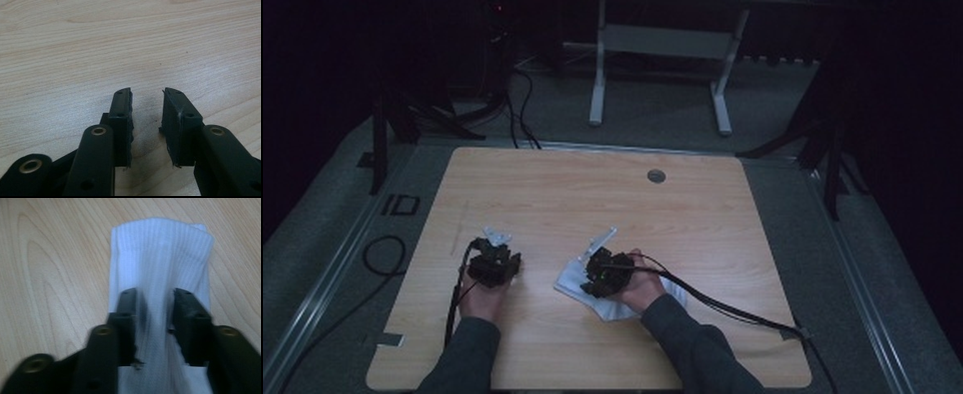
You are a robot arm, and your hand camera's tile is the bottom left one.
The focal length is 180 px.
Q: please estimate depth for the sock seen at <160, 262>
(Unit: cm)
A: Approximately 10.4 cm.
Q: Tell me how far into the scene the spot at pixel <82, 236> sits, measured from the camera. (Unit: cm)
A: It's about 14.5 cm away.
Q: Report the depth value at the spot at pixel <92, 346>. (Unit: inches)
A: It's 2.5 in away.
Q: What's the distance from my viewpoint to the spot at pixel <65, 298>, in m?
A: It's about 0.135 m away.
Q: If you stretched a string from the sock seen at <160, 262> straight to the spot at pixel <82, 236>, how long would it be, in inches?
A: Best guess: 3.0 in.
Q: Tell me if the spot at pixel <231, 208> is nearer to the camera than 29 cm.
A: yes
